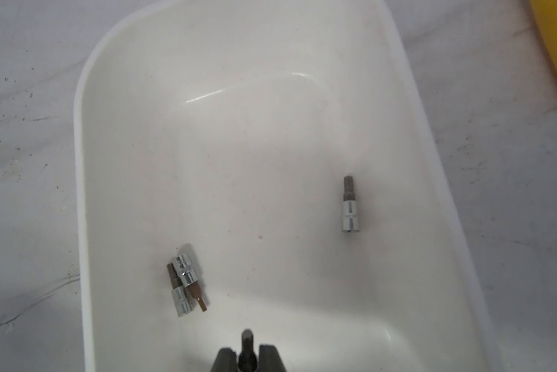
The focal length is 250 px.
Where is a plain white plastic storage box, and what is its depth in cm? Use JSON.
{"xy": [238, 101], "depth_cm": 18.7}
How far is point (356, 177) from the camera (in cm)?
16.2
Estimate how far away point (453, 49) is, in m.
0.170
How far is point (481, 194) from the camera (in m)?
0.155
